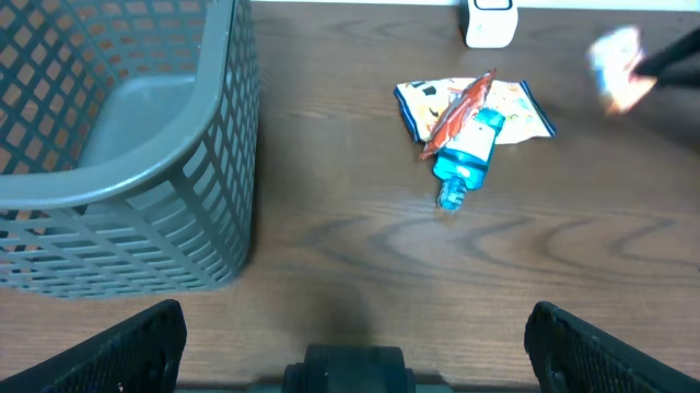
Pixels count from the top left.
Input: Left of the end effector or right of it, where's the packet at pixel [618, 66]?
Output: Right
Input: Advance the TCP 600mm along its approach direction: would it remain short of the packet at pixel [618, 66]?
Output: No
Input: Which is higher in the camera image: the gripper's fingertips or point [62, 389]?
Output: The gripper's fingertips
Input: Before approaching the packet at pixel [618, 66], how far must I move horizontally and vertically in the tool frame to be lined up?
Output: 286mm right, then 32mm up
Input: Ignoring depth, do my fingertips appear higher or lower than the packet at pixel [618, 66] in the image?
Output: Lower
